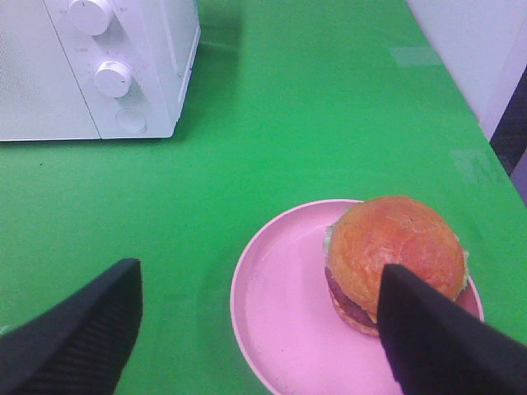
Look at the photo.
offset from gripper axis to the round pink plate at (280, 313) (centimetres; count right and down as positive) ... [2, 17]
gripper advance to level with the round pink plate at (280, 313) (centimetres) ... 20
